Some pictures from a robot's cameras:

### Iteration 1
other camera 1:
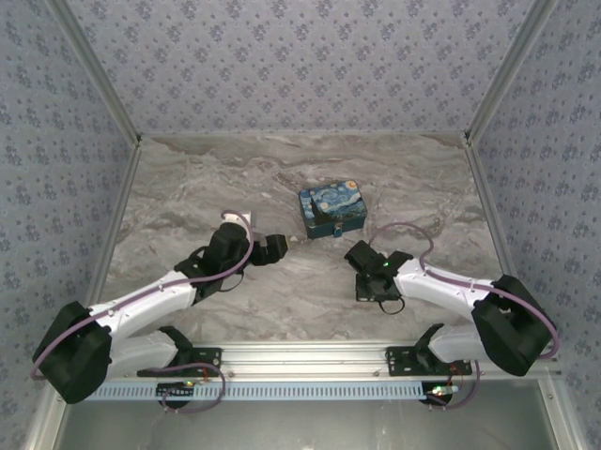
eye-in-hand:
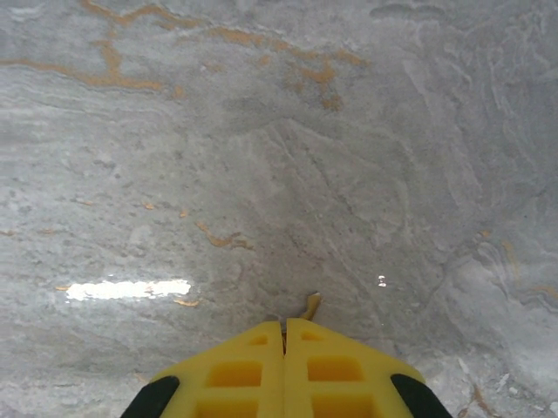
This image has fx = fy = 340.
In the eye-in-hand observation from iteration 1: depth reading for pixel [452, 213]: 91 mm

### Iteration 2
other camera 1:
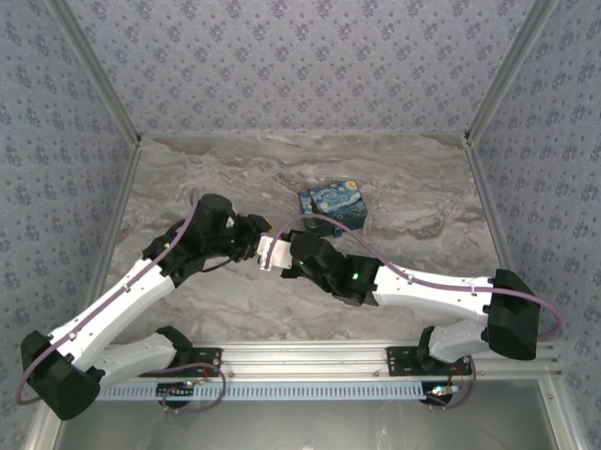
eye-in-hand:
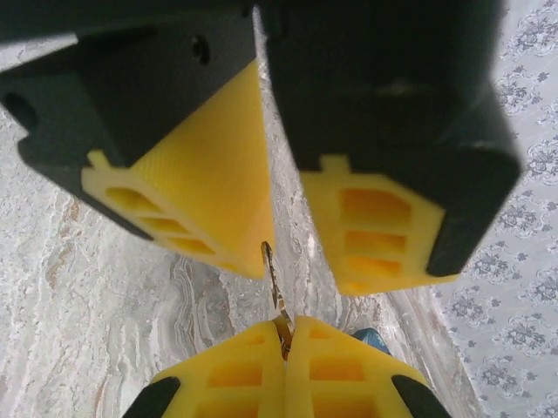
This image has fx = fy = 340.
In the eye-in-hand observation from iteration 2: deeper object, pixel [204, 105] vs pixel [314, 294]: Pixel [314, 294]
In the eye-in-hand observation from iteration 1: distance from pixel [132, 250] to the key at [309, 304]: 52 mm
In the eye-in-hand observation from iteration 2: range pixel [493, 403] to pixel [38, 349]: 657 mm
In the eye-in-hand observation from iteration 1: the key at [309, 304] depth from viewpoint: 97 mm
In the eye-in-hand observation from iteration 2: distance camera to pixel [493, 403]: 561 mm
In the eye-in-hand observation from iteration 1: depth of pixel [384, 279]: 95 mm
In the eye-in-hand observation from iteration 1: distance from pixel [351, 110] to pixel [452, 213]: 39 mm
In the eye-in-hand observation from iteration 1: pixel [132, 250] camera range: 93 mm
